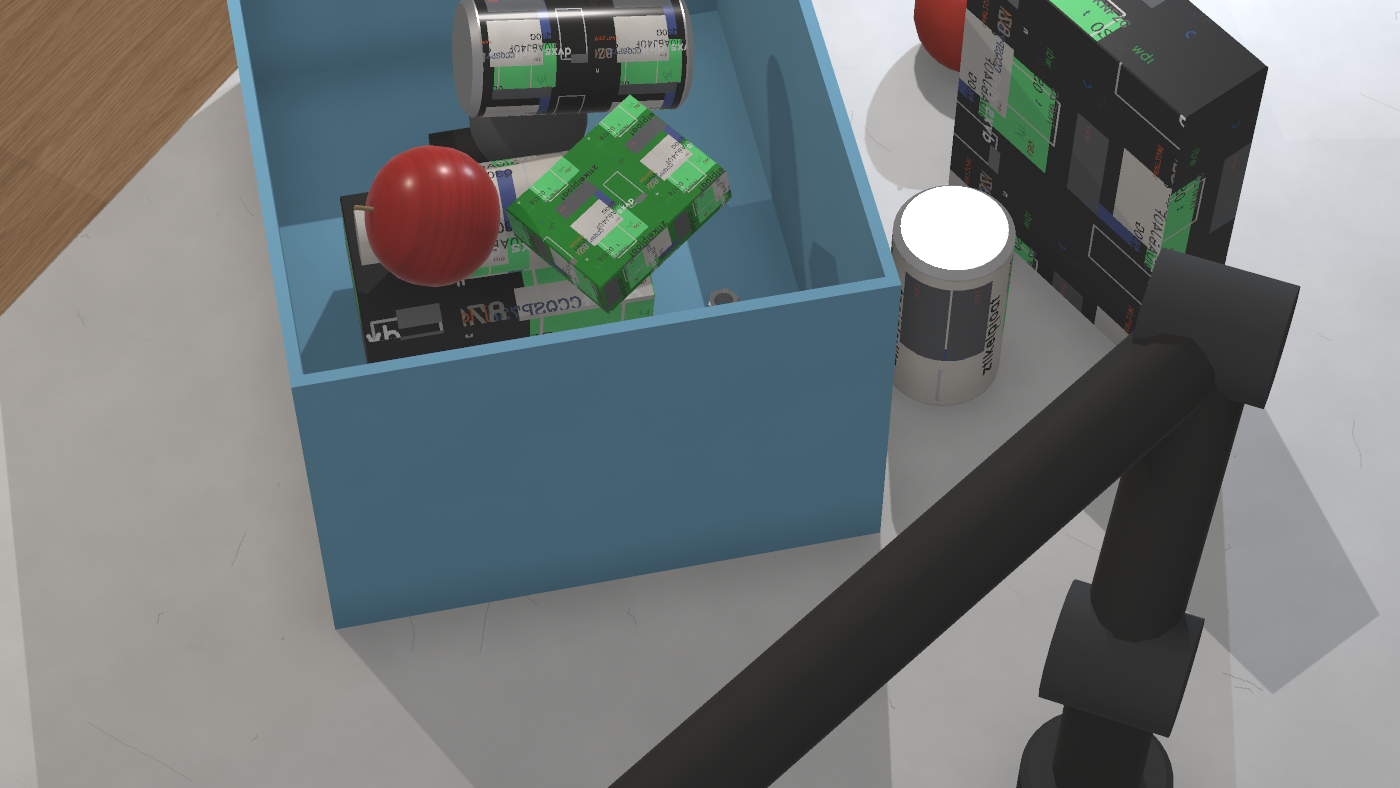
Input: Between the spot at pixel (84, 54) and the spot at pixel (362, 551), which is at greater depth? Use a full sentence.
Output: Ranking the spot at pixel (84, 54) and the spot at pixel (362, 551) by depth, the farther comes out as the spot at pixel (84, 54).
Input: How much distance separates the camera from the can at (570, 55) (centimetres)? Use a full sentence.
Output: The can at (570, 55) is at a depth of 166 cm.
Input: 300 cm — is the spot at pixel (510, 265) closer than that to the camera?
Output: Yes.
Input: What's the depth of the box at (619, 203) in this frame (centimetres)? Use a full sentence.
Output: The camera is separated from the box at (619, 203) by 162 cm.
